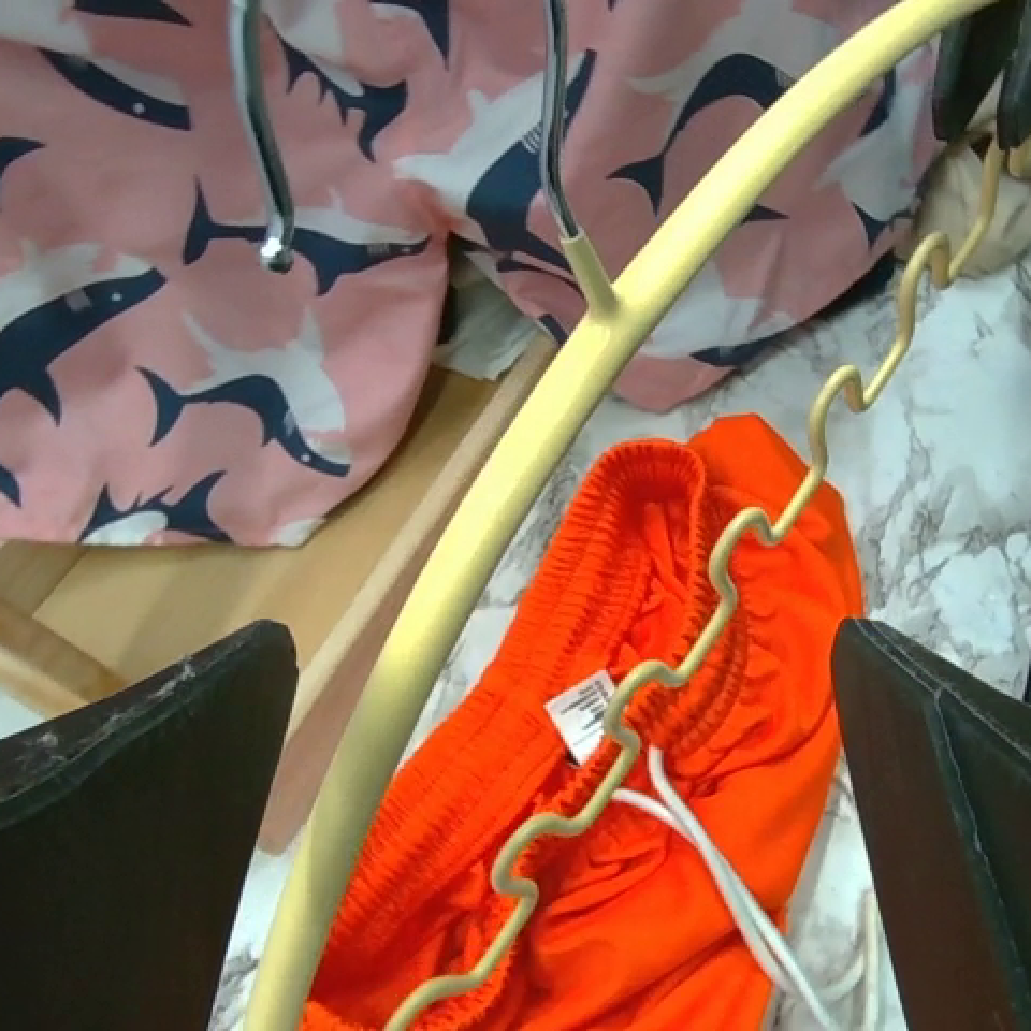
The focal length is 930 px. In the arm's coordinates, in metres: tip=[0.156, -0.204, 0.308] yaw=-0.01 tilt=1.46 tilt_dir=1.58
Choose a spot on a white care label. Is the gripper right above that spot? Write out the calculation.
White care label: pixel (581, 703)
Going straight down, the gripper lands at: (694, 929)
Error right in the picture: about -0.043 m
Error up in the picture: about 0.091 m
Picture right, in the arm's axes = (cos(yaw), sin(yaw)) = (cos(-0.01), sin(-0.01)) = (1.000, -0.010)
Picture up, in the arm's axes = (-sin(yaw), cos(yaw)) = (0.010, 1.000)
Move = error right * picture right + error up * picture up = -0.043 * (1.000, -0.010) + 0.091 * (0.010, 1.000) = (-0.042, 0.091) m
New position = tip + move = (0.156, -0.204) + (-0.042, 0.091) = (0.114, -0.113) m
Distance to move = sqrt((-0.042)^2 + 0.091^2) = 0.100 m
Lined up (within 0.02 m)? 0.100 >= 0.02, so no
